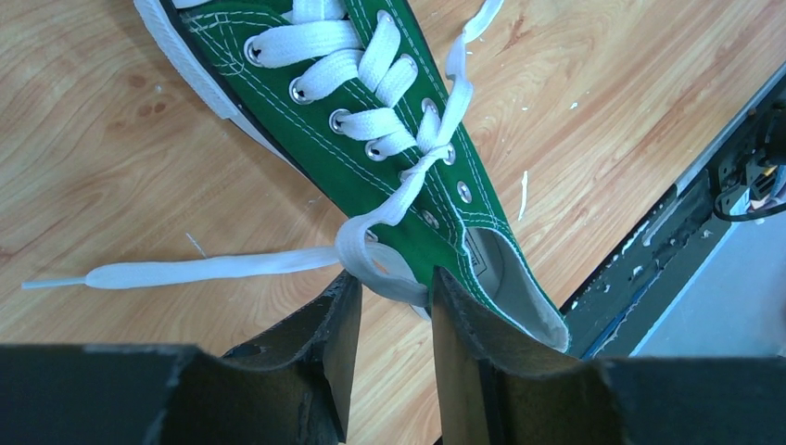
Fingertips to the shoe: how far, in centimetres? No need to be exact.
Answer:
Measured from the fingertips, the shoe is 8 centimeters away.
